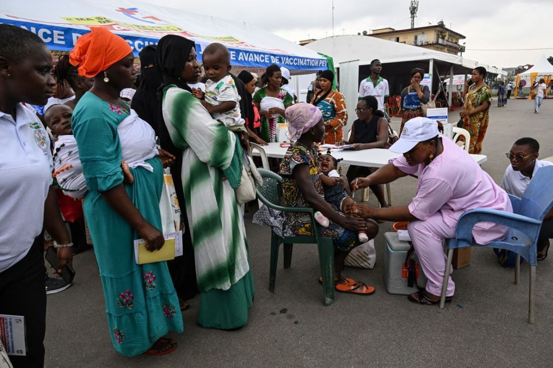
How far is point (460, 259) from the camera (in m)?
3.184
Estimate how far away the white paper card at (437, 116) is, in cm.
575.0
